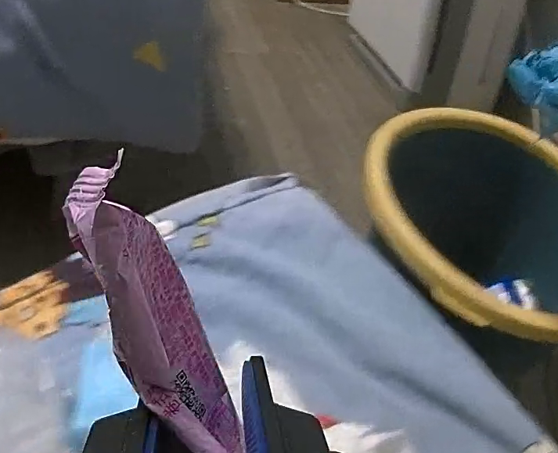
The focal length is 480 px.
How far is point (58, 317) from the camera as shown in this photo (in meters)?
0.287

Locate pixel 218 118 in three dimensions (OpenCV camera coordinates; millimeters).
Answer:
(-108, -201, 875)

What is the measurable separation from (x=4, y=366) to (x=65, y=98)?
31.0 cm

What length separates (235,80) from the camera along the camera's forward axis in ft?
3.231

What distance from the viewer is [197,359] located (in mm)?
98

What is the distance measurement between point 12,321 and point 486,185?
0.471 m

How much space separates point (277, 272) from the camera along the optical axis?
0.322 m

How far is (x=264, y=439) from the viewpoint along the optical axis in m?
0.083

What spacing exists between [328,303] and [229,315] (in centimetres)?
6.4

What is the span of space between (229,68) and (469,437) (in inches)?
36.35

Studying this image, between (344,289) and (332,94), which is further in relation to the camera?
(332,94)

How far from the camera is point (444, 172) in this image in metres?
0.486

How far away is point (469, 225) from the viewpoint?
1.751 ft

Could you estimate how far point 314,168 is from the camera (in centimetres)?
79.4

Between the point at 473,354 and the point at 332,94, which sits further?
the point at 332,94

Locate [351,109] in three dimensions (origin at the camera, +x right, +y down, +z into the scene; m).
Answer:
(0.150, -0.235, 0.946)

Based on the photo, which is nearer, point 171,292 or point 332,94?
point 171,292

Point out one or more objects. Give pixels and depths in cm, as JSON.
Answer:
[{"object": "cartoon-print blue pillow", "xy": [365, 305], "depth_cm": 31.3}, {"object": "purple wrapper", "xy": [157, 305], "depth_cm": 8.8}]
